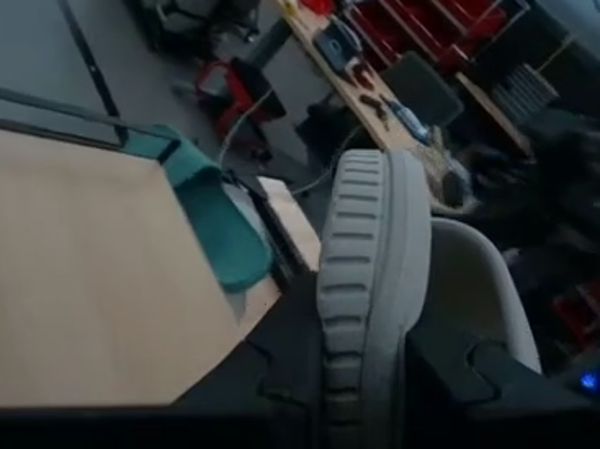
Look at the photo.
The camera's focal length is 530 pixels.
Query: how far apart the surface at [77, 250] and the surface at [213, 173]
Reply in plain English.
Result: A string stretched from the surface at [77, 250] to the surface at [213, 173] would measure 30 cm.
Query: How far away does the surface at [77, 250] sit from the point where this was shot? Reply in plain English.
Result: The camera is separated from the surface at [77, 250] by 36 cm.
Query: Say whether the surface at [18, 35] sits closer to the lens than the surface at [169, 120] does. (yes/no)
Result: yes
Query: What's the as-the-crow-flies distance from the surface at [18, 35] to the surface at [169, 120]? Reply in plain English.
Result: Going straight from the surface at [18, 35] to the surface at [169, 120] covers 78 cm.
Query: Kindly provide the distance between the surface at [8, 69] and the surface at [399, 322]. Reply in plain English.
Result: As the crow flies, the surface at [8, 69] to the surface at [399, 322] is 245 cm.
